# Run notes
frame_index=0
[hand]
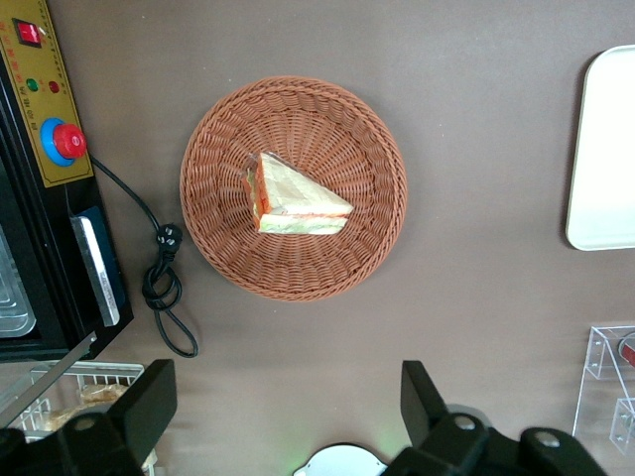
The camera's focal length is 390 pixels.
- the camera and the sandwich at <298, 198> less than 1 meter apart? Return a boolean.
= true
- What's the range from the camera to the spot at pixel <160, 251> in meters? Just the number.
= 0.570
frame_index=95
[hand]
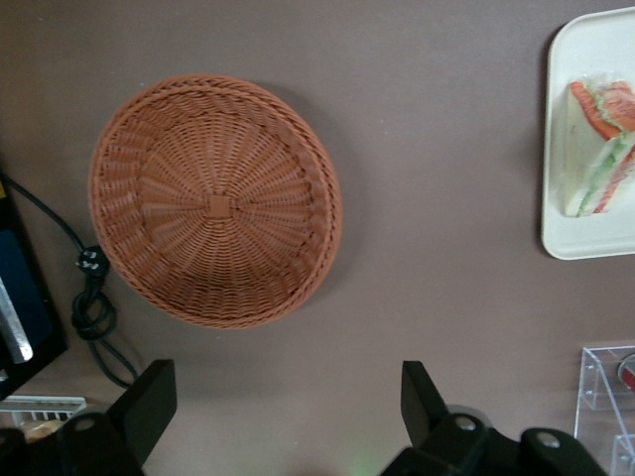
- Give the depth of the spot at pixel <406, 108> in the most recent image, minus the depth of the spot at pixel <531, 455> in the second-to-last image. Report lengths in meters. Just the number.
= 0.344
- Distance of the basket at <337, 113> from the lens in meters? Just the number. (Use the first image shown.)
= 0.483
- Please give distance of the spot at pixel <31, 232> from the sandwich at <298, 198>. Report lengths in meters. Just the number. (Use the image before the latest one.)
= 0.298
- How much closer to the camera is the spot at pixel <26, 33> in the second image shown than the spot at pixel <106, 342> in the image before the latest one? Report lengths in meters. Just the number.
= 0.088
